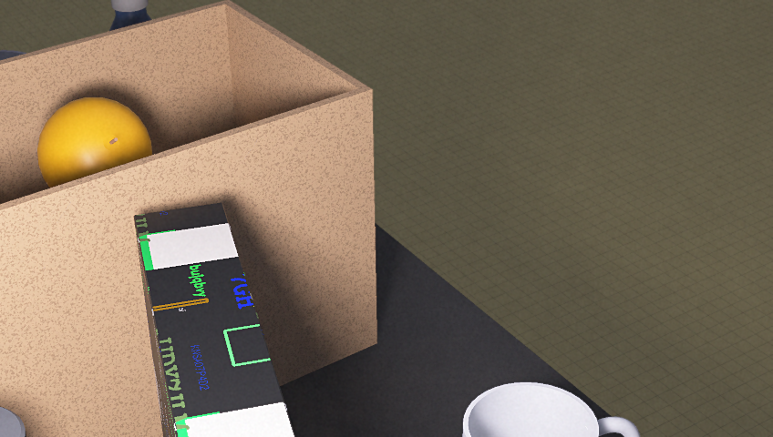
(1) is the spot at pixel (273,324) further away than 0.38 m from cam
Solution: yes
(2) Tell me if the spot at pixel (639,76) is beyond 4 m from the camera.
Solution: no
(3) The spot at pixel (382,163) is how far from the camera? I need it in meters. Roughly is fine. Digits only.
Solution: 2.7
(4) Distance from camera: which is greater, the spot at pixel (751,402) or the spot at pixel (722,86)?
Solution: spot at pixel (722,86)
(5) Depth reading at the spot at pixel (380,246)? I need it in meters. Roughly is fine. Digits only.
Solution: 1.1
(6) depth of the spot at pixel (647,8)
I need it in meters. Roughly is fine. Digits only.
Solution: 3.3
